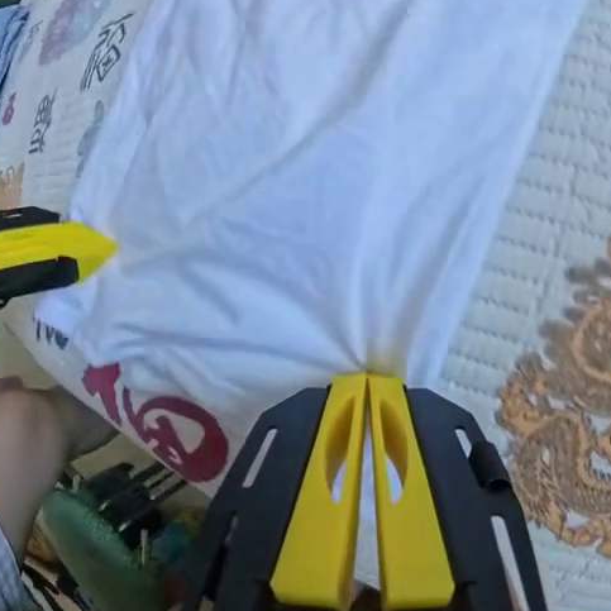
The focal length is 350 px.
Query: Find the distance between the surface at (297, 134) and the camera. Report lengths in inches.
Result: 6.0
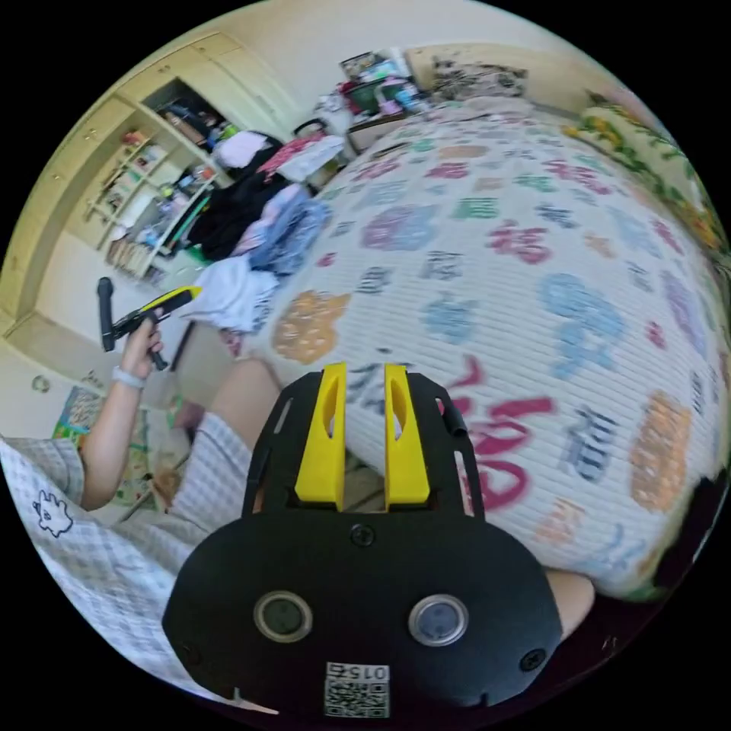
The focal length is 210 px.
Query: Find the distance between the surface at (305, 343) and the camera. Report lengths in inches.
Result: 14.5
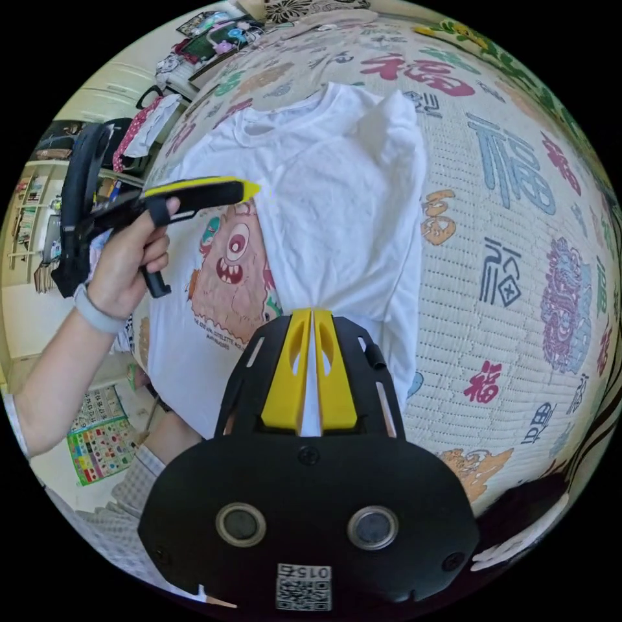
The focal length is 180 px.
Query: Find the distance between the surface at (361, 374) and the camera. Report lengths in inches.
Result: 2.9
